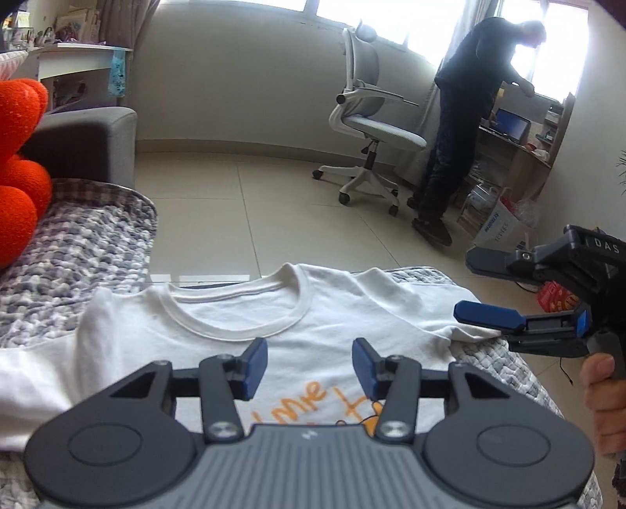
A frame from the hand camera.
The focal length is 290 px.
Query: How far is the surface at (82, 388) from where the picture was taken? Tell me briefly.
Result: The depth is 15.9 cm.
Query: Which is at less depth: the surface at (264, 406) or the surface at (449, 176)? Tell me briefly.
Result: Closer: the surface at (264, 406)
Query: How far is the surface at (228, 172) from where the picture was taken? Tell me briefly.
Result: Looks like 157.4 cm.
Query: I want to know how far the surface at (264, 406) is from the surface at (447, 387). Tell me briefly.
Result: That's roughly 15.7 cm.
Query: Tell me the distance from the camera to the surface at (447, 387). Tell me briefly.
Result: Estimated at 8.4 cm.
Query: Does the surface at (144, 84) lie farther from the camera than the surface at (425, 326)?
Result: yes
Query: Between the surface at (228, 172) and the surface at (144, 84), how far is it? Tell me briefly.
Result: It comes to 86.4 cm.
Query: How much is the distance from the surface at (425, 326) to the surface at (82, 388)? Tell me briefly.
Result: ~33.9 cm
